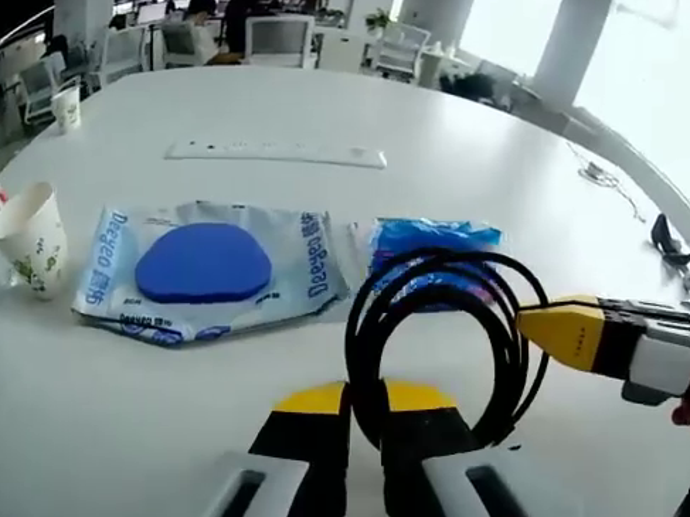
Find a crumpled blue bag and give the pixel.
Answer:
(425, 240)

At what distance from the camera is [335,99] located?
1.863 ft

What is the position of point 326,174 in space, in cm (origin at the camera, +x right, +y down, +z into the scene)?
(-2.2, -10.0, 34.9)

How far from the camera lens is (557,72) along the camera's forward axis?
1.824 meters

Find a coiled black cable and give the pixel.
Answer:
[439, 330]

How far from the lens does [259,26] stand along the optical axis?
1.456 m

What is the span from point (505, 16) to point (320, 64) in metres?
2.343

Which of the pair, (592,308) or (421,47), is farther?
(421,47)

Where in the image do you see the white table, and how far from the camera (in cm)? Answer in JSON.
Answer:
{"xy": [468, 173], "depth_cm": 43.1}

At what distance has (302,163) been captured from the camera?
35.8 centimetres

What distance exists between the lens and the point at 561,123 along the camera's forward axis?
160.6 centimetres

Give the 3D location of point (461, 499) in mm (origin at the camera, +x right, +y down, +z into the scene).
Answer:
(23, 50, 43)

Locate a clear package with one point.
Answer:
(206, 266)

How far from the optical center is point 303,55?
69.12 inches

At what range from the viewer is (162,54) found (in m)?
1.772

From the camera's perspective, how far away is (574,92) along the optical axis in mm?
1679

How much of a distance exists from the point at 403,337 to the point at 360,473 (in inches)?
4.11

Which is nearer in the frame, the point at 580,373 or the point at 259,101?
the point at 580,373

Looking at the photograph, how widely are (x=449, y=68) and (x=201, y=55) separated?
231.5 cm

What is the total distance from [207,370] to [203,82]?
69.5 cm

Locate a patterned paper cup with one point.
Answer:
(31,238)

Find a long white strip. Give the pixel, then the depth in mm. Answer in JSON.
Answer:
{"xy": [276, 153], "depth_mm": 367}

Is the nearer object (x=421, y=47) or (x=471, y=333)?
(x=471, y=333)
